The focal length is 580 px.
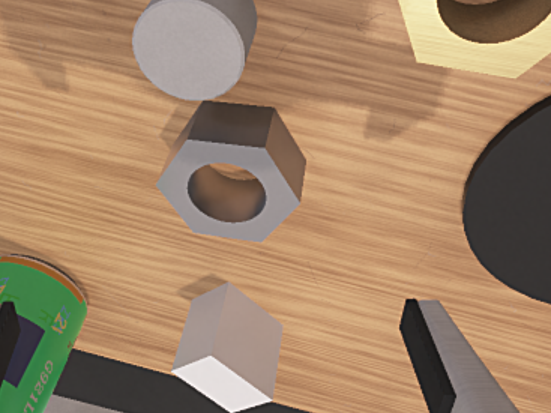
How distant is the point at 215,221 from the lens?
0.599 feet

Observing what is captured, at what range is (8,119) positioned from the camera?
0.19 meters

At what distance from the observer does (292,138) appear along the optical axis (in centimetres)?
18.0

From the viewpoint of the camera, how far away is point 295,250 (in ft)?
0.71

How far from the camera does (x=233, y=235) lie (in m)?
0.19

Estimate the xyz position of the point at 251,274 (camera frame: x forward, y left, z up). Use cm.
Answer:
(23.1, 1.0, -2.6)

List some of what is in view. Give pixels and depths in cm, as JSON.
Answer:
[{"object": "block", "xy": [230, 349], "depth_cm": 22.1}, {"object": "cylinder", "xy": [195, 33], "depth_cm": 13.6}, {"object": "can", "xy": [23, 389], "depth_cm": 21.2}, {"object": "nut", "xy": [222, 194], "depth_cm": 19.0}]

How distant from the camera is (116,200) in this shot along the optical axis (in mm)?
212

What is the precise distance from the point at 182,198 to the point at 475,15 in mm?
95

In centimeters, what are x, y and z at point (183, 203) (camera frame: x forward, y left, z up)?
(17.9, 2.9, 0.1)

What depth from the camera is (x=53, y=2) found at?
158mm

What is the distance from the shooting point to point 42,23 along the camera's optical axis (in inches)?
6.44
